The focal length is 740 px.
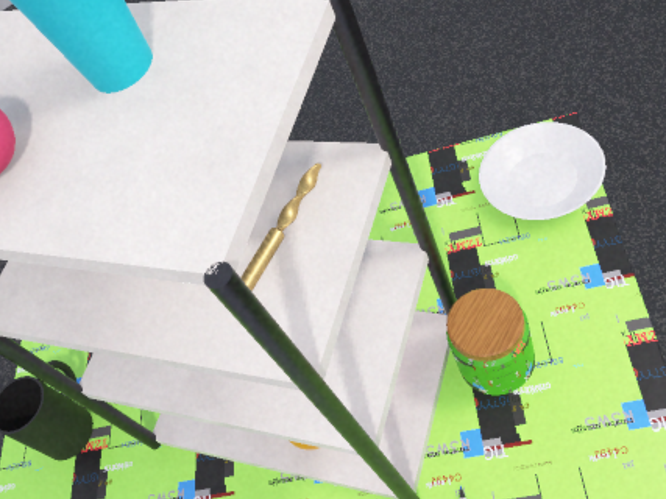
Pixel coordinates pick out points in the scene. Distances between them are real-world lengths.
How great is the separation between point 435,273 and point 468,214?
200mm

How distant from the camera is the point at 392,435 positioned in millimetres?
789

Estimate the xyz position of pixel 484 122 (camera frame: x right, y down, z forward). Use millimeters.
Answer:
(453, -380, 2237)

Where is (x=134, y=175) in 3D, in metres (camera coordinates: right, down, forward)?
(-0.118, -0.044, 0.445)

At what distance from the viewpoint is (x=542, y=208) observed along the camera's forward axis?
0.893 meters

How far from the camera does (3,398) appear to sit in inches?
34.61

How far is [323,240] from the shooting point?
569 millimetres

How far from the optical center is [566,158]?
92.3cm

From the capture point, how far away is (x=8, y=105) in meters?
0.525

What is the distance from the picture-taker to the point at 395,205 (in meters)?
0.971

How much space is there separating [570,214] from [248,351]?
502 millimetres

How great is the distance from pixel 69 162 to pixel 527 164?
62.4cm

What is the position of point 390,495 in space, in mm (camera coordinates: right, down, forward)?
(59, 252, 755)

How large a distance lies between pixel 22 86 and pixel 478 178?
586 mm

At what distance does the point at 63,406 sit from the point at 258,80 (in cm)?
58.5

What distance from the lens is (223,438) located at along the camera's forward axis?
0.849 metres

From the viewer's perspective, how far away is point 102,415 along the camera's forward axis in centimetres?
79.2

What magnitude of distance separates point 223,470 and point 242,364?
36.0cm
